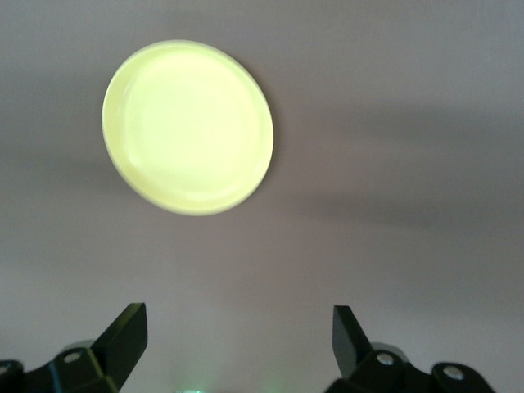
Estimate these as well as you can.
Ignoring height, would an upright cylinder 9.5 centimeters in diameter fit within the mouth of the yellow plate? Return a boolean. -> True
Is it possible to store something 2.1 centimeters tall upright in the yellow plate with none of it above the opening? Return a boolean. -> False
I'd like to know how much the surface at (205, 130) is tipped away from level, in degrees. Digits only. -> 1
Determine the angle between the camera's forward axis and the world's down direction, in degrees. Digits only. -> 26
